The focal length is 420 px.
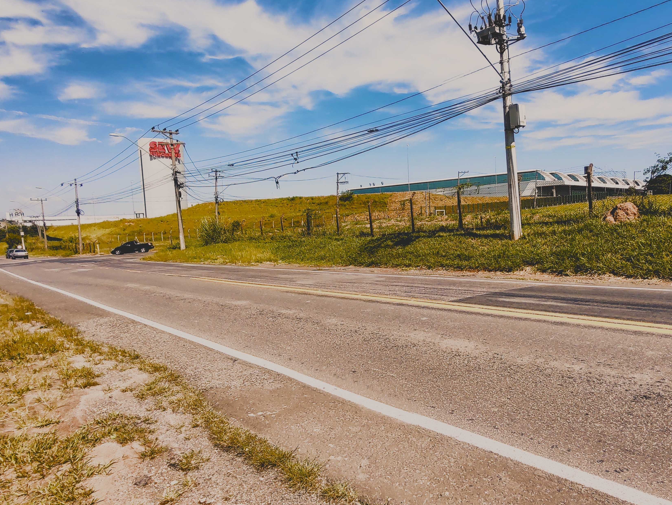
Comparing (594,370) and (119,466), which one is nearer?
(119,466)

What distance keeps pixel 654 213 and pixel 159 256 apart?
3224 cm

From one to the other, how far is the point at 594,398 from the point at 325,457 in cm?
223

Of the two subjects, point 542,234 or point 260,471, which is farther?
point 542,234

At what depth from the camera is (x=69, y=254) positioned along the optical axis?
2173 inches

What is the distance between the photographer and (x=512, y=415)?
314 centimetres

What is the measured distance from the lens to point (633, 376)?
11.6 feet

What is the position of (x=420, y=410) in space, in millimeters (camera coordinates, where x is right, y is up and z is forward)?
(706, -1303, 3416)

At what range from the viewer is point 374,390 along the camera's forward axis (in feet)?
13.0

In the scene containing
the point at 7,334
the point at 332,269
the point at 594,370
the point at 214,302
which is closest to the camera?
the point at 594,370

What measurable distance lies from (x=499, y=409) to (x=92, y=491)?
111 inches

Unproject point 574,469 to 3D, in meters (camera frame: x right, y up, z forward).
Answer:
(1.44, -1.31, 2.40)

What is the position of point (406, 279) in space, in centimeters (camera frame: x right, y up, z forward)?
(192, -73, 1106)

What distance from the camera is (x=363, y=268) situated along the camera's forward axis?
14991mm

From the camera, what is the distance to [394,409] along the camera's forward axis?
351 cm

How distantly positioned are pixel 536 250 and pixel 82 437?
10.7 metres

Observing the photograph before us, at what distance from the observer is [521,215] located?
722 inches

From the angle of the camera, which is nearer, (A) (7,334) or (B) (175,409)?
(B) (175,409)

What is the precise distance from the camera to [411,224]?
61.9 ft

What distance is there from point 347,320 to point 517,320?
261 centimetres

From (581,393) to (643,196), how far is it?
14.2m

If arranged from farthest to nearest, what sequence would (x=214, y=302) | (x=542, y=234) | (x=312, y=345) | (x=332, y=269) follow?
(x=332, y=269)
(x=542, y=234)
(x=214, y=302)
(x=312, y=345)

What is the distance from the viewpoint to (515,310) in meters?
6.33
